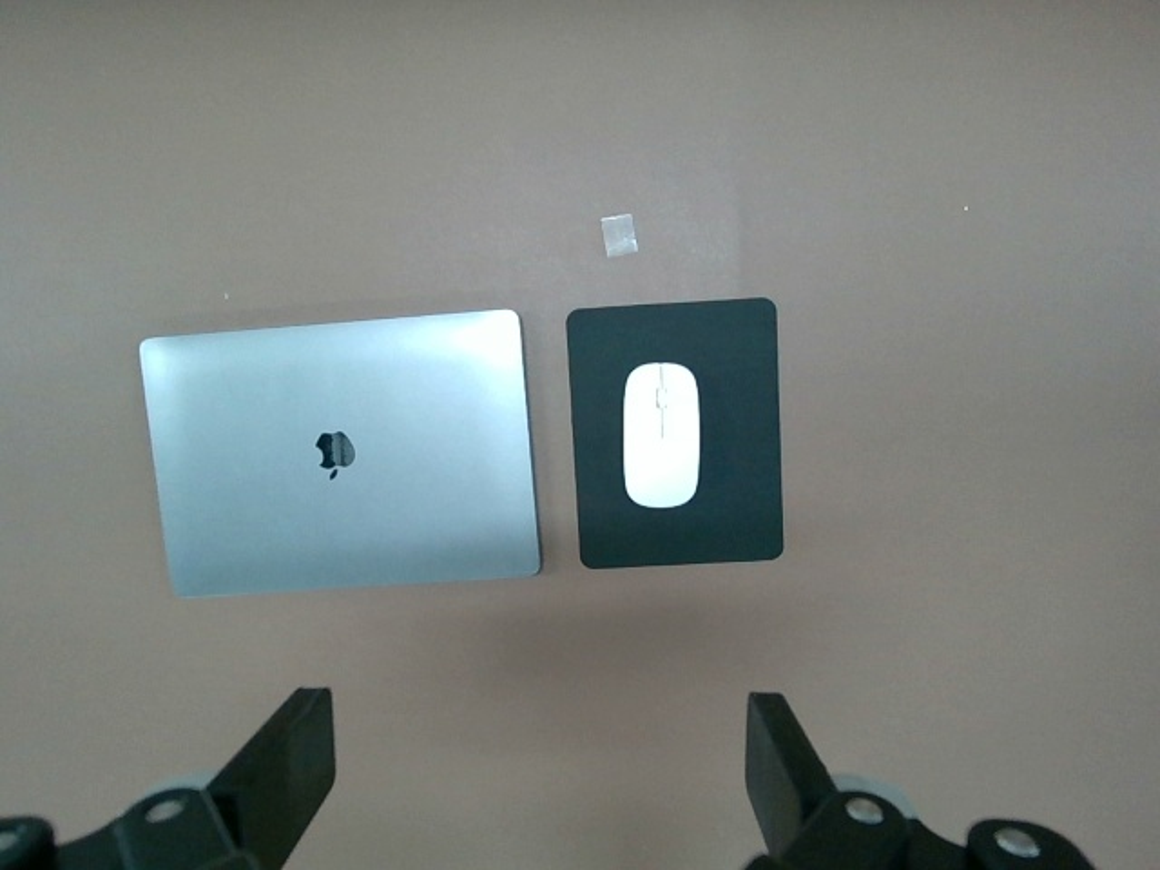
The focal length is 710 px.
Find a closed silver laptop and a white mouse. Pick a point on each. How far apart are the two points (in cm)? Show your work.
Closed silver laptop: pixel (339, 454), depth ~ 55.5 cm
White mouse: pixel (660, 435), depth ~ 55.4 cm
Difference across the image ~ 25.4 cm
Depth difference = 55.5 - 55.4 = 0.1 cm
Distance = sqrt(difference across the image**2 + depth difference**2) = sqrt(25.4**2 + 0.1**2) = 25.4 cm
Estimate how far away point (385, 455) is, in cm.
55.4
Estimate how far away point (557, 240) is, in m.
0.540
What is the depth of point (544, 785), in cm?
59.3
